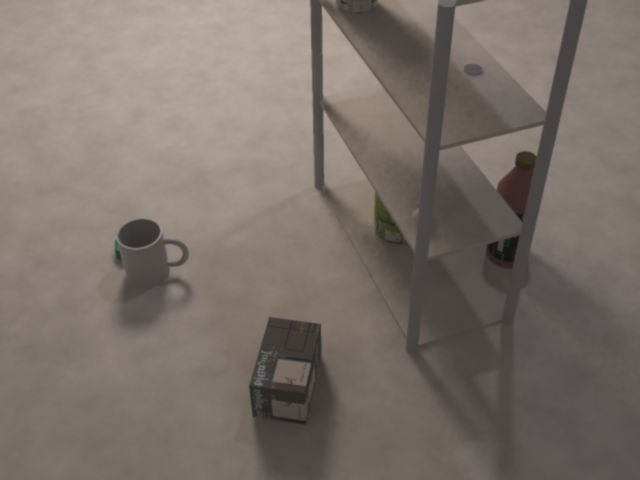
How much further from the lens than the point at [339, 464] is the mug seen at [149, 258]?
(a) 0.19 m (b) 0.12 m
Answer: a
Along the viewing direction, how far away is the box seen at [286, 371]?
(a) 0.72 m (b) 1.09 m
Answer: b
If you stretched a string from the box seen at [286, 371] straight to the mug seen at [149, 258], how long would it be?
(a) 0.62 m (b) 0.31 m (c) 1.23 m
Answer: b
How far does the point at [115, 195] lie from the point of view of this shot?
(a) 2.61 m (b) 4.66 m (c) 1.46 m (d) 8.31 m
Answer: c
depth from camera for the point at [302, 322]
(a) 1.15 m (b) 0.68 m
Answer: a
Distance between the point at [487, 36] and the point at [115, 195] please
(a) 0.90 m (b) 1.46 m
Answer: a
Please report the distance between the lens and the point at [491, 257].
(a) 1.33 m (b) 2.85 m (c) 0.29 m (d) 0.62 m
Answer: a
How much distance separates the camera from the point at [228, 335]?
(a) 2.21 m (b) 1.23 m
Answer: b
